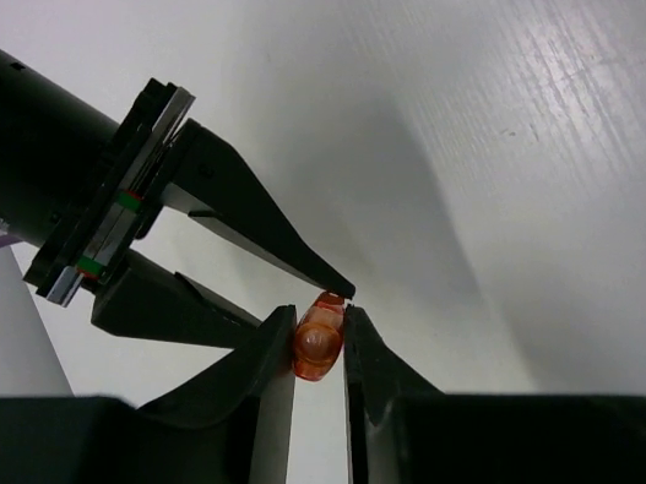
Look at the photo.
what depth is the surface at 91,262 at Roughly 15.1 cm.
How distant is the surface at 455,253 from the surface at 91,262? My estimate is 16.9 cm.
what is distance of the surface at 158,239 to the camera The camera is 40.0 cm from the surface at 158,239.
